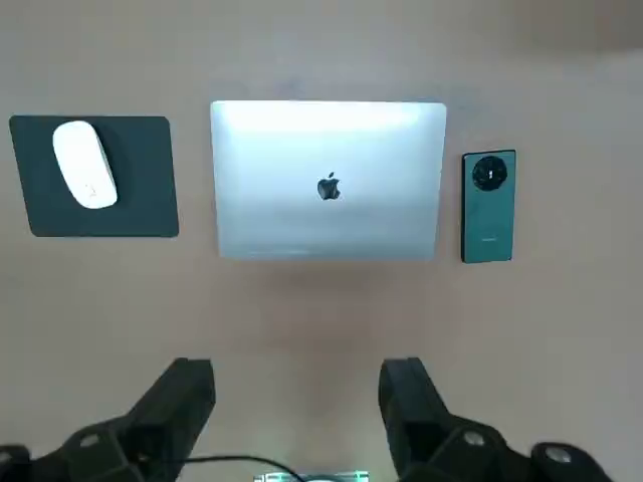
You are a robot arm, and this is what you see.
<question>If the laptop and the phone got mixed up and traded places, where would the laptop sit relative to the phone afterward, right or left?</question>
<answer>right</answer>
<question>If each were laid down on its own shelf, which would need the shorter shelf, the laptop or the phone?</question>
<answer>the phone</answer>
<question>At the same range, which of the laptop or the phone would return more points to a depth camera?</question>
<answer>the laptop</answer>
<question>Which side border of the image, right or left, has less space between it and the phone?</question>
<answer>right</answer>
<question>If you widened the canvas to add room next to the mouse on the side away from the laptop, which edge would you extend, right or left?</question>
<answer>left</answer>
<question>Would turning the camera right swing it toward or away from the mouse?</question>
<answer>away from</answer>
